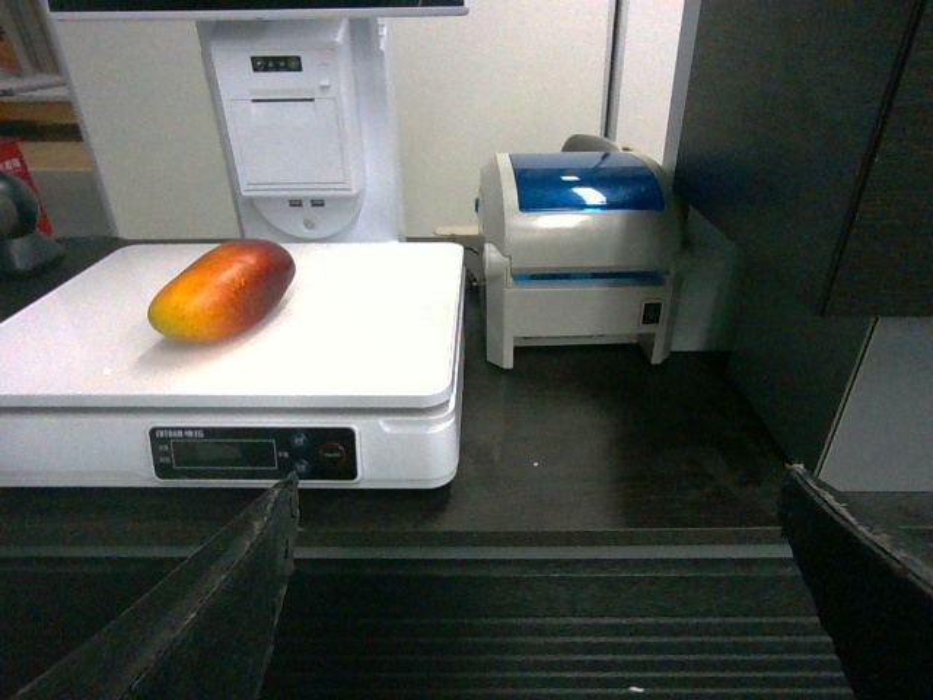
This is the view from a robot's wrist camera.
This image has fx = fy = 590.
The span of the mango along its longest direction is 11 centimeters.
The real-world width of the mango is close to 6 centimeters.
